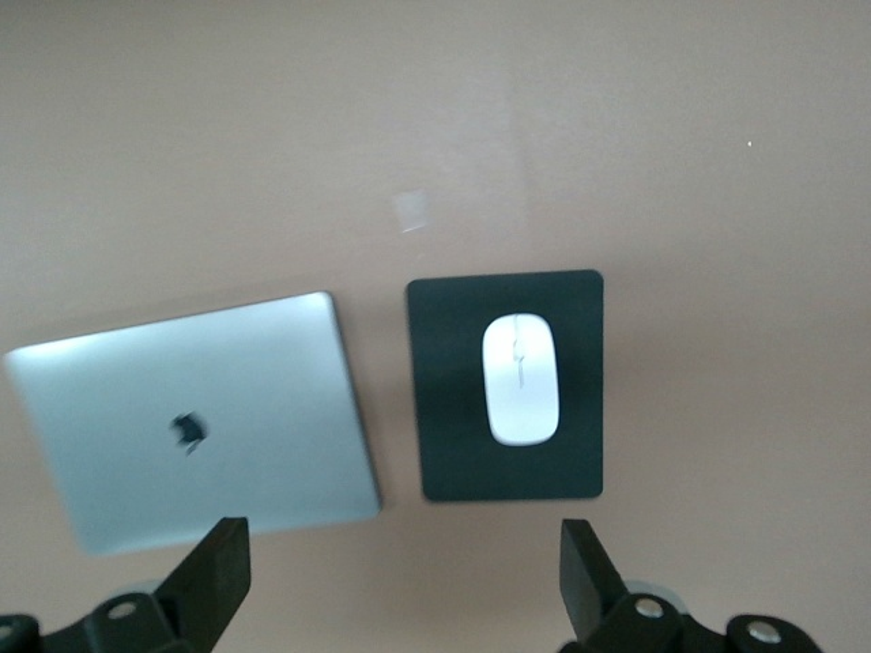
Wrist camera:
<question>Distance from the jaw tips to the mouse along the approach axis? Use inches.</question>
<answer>11.4</answer>
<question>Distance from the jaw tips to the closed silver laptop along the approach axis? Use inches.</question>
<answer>11.9</answer>
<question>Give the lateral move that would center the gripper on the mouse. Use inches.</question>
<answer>3.1 to the right</answer>
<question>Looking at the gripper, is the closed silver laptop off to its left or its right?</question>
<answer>left</answer>
